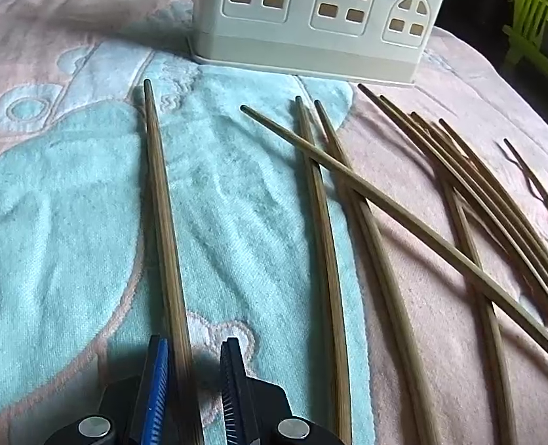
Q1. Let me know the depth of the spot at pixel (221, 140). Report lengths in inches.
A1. 8.1 in

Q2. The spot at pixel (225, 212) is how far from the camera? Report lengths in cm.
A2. 17.1 cm

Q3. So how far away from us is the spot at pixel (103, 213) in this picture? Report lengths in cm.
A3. 15.5 cm

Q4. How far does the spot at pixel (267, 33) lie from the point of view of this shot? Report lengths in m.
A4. 0.262 m

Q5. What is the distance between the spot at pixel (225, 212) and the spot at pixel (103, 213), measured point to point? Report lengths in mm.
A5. 52 mm

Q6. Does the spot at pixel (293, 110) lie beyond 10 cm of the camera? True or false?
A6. true

